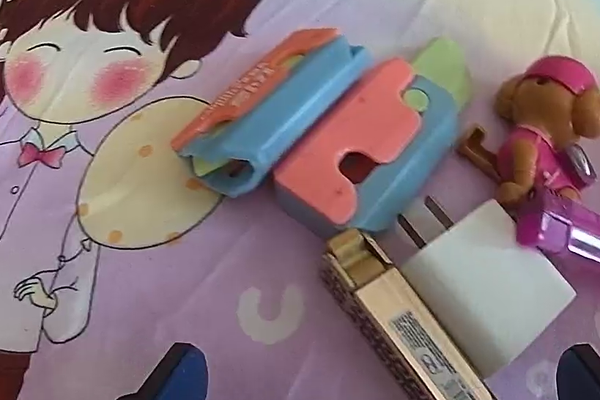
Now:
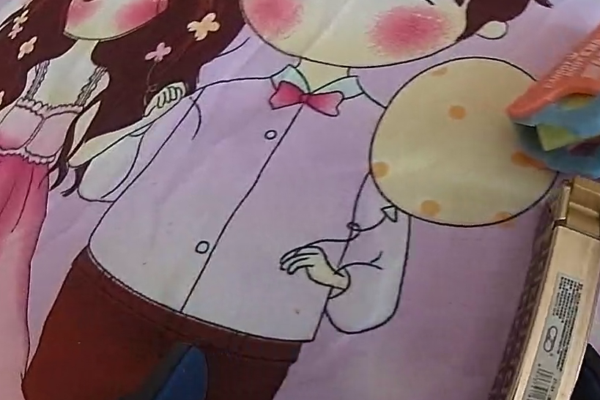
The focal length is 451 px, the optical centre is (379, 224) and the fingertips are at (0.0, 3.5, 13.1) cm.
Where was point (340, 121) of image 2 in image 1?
[61, 172]
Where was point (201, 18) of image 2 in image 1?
out of view
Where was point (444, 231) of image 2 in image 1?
[126, 254]
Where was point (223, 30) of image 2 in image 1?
out of view
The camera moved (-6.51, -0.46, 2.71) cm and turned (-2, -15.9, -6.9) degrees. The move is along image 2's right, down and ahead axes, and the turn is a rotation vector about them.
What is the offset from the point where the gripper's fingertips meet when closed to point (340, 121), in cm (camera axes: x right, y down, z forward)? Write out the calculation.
Match in image 1: (61, 172)
Lens distortion: too large to triangulate
Depth by eye: about 14.4 cm
Right of the camera = (x - centre x) * depth / focal length = (340 - 379) * 14.4 / 451 = -1.2 cm
Down from the camera = (y - centre y) * depth / focal length = (121 - 224) * 14.4 / 451 = -3.3 cm
Offset = (right, down, depth) - fingertips = (-1.2, -3.3, 14.4) - (0.0, 3.5, 13.1) = (-1.2, -6.8, 1.3) cm
Between the fingers? no
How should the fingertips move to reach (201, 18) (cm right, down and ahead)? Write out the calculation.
Match in image 1: out of view, so can't triangulate
Depth by eye: about 16.2 cm
Right of the camera: about -7.4 cm
Down from the camera: about -8.5 cm
Offset = (right, down, depth) - fingertips = (-7.4, -8.5, 16.2) - (0.0, 3.5, 13.1) = (-7.4, -12.0, 3.1) cm
Between the fingers? no
